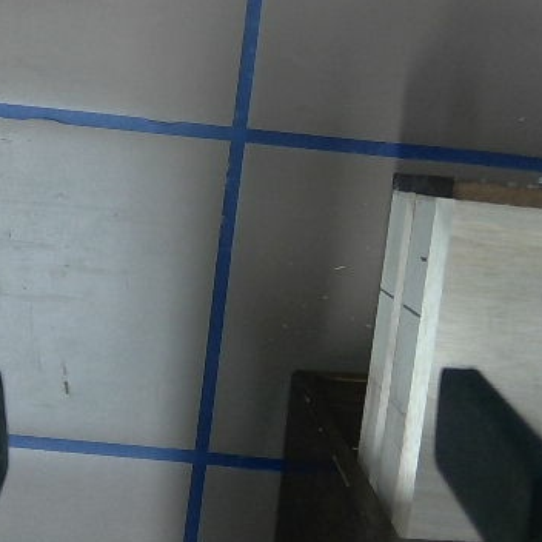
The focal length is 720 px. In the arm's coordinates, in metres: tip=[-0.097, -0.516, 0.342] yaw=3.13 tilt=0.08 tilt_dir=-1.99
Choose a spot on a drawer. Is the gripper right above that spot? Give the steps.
Drawer: at (527, 342)
Where the gripper would land: (183, 189)
Offset right in the image ≈ 0.180 m
Offset up in the image ≈ -0.071 m
Image right, in the arm's axes = (cos(yaw), sin(yaw)) = (cos(3.13), sin(3.13)) = (-1.000, 0.012)
Image up, in the arm's axes = (-sin(yaw), cos(yaw)) = (-0.012, -1.000)
Move = offset right * image right + offset up * image up = 0.180 * (-1.000, 0.012) + (-0.071) * (-0.012, -1.000) = (-0.179, 0.073) m
Goal = tip + move = (-0.097, -0.516) + (-0.179, 0.073) = (-0.276, -0.443) m
Length of the move = sqrt((-0.179)^2 + 0.073^2) = 0.193 m
Lined up (within 0.02 m)? 0.193 >= 0.02, so no
